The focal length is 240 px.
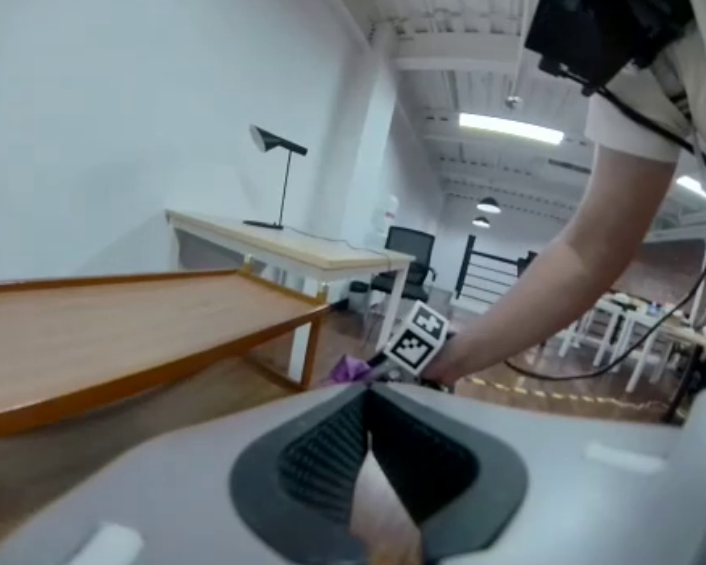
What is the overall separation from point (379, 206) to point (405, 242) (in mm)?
651

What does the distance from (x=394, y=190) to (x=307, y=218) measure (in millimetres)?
1631

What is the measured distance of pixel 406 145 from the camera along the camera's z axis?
2.878m

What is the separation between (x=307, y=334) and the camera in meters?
0.641

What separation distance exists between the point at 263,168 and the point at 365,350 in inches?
50.17

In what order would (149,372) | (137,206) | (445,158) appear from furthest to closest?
(445,158) > (137,206) > (149,372)

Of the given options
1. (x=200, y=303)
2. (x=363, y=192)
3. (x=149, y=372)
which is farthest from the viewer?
(x=363, y=192)

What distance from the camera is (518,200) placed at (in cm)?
386.6

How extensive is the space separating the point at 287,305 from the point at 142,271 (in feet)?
3.006

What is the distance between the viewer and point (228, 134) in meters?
0.985

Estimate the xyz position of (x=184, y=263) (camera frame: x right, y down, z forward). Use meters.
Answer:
(-0.787, -0.082, 0.999)

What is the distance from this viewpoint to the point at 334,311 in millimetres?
2082

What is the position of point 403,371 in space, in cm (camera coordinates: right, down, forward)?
(8.1, 14.2, 37.5)

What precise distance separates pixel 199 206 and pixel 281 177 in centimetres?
56.1

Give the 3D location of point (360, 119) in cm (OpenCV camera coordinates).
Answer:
(6.1, -122.2, 160.6)

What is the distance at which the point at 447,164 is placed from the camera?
13.282ft

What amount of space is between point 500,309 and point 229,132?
4.290 feet

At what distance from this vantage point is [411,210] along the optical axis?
3.718 metres

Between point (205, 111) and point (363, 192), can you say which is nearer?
point (205, 111)

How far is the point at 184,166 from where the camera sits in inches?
34.33

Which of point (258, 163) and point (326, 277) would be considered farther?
point (258, 163)

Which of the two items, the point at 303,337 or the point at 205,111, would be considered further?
the point at 205,111

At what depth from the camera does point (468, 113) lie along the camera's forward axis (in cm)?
187.1
